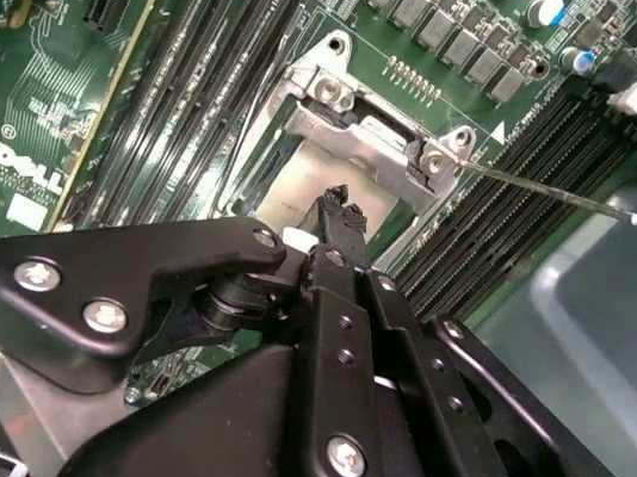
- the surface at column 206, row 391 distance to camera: 70 millimeters.
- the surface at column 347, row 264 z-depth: 129 millimeters.
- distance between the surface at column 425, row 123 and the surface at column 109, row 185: 117 millimeters.
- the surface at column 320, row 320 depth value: 90 millimeters.
